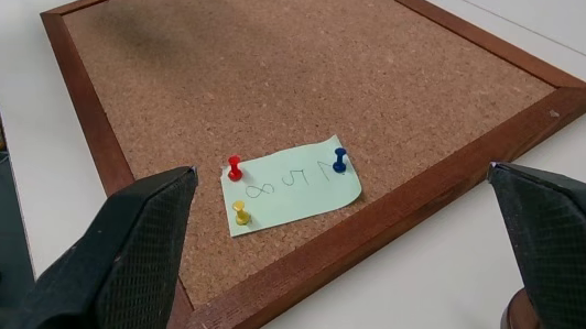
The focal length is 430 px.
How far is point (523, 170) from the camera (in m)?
0.095
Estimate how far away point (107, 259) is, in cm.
6.2
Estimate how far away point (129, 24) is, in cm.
39.7
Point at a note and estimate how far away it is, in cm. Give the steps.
Pixel: (285, 186)
Edges: (225, 203), (352, 167)
Span in pixels = sqrt((352 - 225)**2 + (203 - 167)**2) = 132 px
True span ~ 7.4 cm
Depth = focal length * true span / span in pixels = 430 * 7.4 / 132 = 24.1 cm
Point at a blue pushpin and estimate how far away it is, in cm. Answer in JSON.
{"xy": [339, 166], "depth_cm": 24.6}
